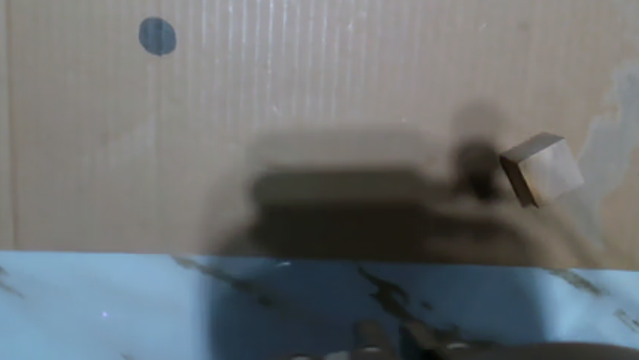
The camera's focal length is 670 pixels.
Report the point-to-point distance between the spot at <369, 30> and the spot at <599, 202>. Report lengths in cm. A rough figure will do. about 18 centimeters
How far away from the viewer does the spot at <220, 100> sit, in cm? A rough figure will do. about 40 centimeters
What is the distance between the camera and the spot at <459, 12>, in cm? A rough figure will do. about 40 centimeters
